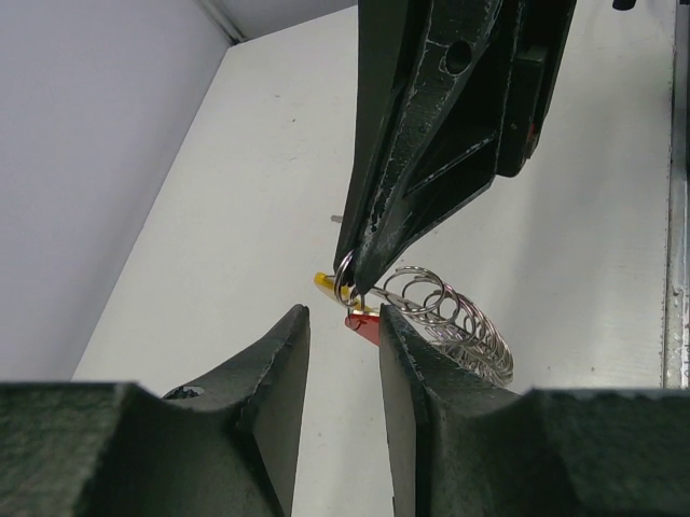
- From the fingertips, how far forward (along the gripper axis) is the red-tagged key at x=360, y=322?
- 7 mm
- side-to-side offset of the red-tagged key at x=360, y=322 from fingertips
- right: 6 mm
